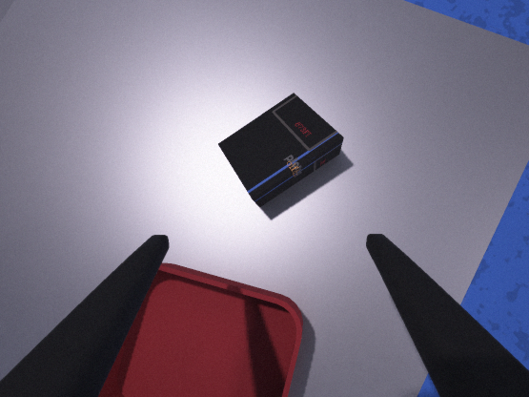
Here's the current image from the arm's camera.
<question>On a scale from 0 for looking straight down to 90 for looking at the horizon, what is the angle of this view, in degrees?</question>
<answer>approximately 13°</answer>
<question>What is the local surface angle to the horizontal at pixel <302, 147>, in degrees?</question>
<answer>approximately 29°</answer>
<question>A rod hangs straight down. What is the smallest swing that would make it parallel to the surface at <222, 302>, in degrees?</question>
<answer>approximately 90°</answer>
